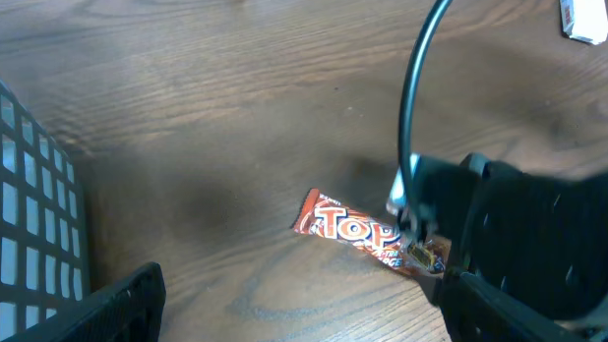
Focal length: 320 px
(1) Out of the point at 370,232 and the point at 546,85, which is closer in?
Solution: The point at 370,232
(2) Quick one: depth of the point at 54,150?
Solution: 27.9 centimeters
(3) How much farther than the point at 163,163 is the point at 324,61 from the camera?
Solution: 9.1 centimeters
(4) Could you work out the distance between the point at 68,294 and the point at 475,247?
Solution: 27.8 centimeters
(5) Which of the two, the point at 475,247 or the point at 68,294, is further from the camera?
Solution: The point at 68,294
